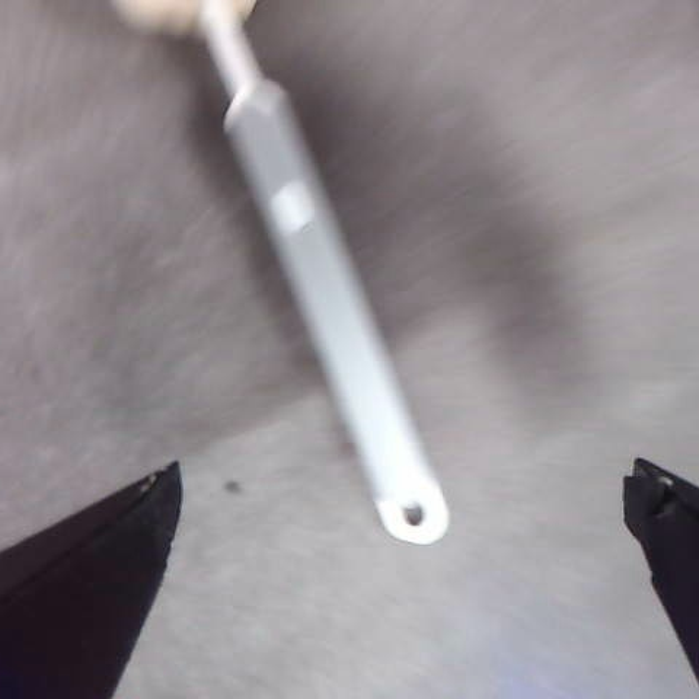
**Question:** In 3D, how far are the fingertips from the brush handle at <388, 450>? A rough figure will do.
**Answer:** about 11 cm

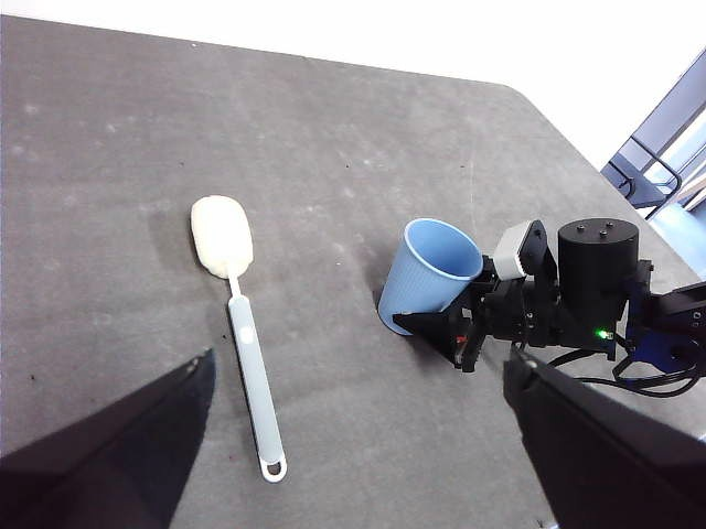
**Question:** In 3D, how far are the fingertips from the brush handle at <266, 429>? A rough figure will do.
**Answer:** about 29 cm

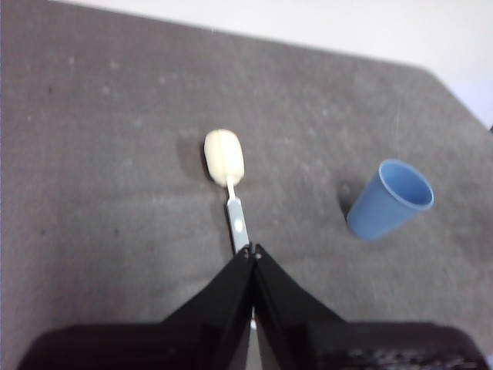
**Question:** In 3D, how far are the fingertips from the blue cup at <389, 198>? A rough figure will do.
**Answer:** about 37 cm

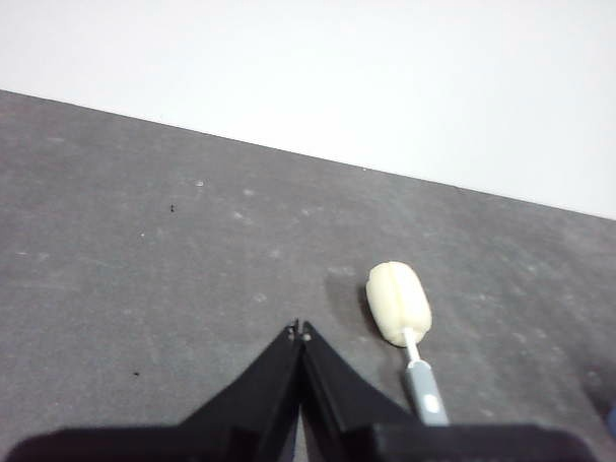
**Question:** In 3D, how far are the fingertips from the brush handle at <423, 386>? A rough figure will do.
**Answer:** about 27 cm

